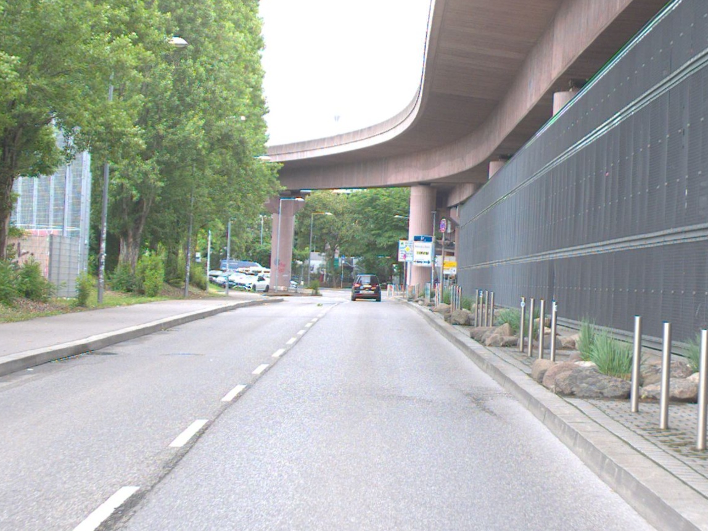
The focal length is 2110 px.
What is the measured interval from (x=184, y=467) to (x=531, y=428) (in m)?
5.02

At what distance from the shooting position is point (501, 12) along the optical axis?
73.7 meters

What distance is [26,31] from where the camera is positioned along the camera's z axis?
1918 inches

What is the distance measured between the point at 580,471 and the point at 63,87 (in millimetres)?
34410

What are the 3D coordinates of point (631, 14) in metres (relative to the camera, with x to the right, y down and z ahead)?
(6.87, -6.16, 52.11)

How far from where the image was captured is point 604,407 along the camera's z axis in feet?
66.1

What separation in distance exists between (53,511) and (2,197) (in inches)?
1999

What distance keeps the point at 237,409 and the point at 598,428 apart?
5.22 m

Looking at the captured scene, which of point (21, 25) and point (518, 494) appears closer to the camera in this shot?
point (518, 494)

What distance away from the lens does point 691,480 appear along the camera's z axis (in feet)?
44.4

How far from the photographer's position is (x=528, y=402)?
23.1 metres

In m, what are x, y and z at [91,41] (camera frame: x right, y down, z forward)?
(-6.02, -5.12, 48.78)

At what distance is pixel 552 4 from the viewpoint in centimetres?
6988

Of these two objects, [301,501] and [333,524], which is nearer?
[333,524]

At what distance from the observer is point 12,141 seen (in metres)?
52.4

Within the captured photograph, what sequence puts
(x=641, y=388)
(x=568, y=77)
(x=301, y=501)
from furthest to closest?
(x=568, y=77) → (x=641, y=388) → (x=301, y=501)

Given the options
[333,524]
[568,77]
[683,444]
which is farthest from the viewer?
[568,77]

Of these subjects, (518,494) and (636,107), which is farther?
(636,107)

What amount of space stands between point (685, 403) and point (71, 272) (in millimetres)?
48047

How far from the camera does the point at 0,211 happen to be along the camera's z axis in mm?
63122

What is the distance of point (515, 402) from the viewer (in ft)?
76.0

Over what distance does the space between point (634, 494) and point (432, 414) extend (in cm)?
698

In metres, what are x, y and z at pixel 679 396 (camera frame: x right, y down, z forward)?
(3.38, 1.35, 21.84)
